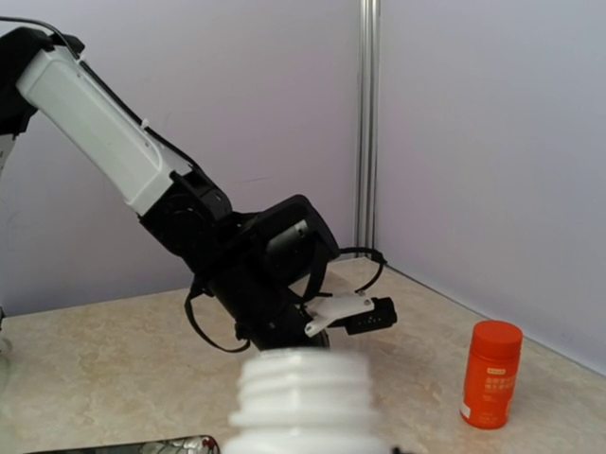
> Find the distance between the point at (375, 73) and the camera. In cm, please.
96.0
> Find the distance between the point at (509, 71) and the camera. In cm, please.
66.9
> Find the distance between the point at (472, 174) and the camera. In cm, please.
77.1
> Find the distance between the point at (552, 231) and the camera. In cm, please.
64.2
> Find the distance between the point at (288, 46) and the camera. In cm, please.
88.7
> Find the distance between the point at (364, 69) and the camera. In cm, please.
96.2
